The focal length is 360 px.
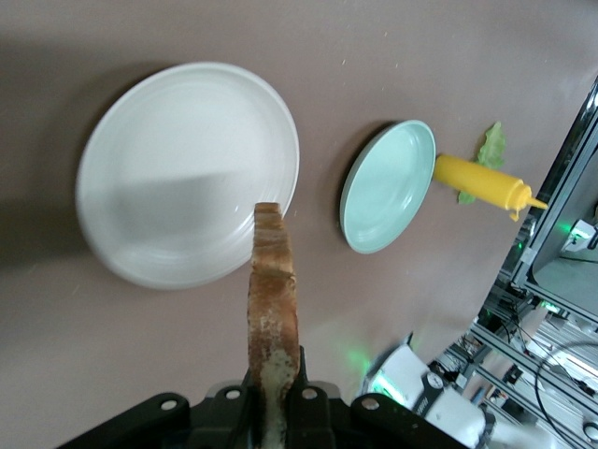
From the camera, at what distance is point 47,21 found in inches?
8.59

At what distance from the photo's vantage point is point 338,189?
47.9 centimetres

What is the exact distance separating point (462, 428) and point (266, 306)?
820mm

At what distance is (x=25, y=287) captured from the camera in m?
0.275

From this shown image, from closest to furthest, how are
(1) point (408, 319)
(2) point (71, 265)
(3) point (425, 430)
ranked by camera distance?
1. (3) point (425, 430)
2. (2) point (71, 265)
3. (1) point (408, 319)

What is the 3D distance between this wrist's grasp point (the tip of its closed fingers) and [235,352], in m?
0.347

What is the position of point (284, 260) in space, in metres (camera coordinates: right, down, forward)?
(-0.007, 0.012, 0.140)

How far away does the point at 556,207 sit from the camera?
69.51 inches

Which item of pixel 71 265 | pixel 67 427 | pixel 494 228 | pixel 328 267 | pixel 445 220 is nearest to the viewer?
pixel 71 265

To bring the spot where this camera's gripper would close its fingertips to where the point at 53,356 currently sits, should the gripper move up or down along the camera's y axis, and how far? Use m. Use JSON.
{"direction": "down", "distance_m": 0.050}

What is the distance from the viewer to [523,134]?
88.9 centimetres

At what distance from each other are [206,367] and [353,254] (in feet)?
0.898

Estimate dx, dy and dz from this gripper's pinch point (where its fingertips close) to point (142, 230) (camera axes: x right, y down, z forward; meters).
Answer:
(-0.125, -0.060, 0.143)

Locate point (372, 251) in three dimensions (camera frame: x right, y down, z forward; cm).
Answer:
(10.9, 3.5, 55.9)

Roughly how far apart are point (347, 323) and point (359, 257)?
151 millimetres

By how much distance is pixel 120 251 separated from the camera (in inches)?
11.58

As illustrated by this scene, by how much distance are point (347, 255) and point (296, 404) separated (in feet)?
1.522

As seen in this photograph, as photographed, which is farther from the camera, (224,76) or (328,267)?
(328,267)

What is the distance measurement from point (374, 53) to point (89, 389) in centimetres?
46.7

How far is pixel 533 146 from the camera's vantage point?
3.238 feet

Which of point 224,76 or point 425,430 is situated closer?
point 425,430

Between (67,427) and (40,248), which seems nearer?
(40,248)

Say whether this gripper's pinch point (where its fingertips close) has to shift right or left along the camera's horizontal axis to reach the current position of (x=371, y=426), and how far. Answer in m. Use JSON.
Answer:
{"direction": "right", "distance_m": 0.030}

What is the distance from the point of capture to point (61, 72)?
0.765ft

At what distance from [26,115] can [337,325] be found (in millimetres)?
545

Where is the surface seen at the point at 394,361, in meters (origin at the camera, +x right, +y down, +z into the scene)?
(0.227, 0.324, 0.881)

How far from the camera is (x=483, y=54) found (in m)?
0.581
